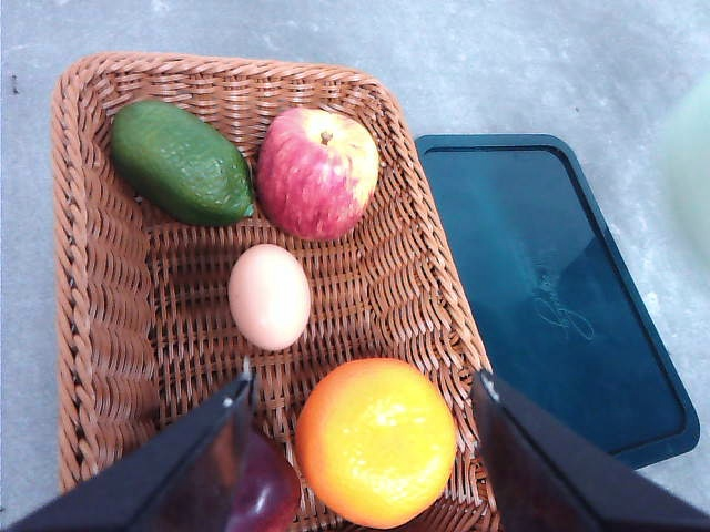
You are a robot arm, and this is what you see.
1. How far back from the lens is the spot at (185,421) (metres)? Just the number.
0.099
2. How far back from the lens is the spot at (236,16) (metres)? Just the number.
0.412
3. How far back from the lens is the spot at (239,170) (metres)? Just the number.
0.283
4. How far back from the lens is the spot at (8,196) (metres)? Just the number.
0.293
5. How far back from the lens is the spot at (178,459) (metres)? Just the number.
0.085
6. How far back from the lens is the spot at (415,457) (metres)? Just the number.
0.227
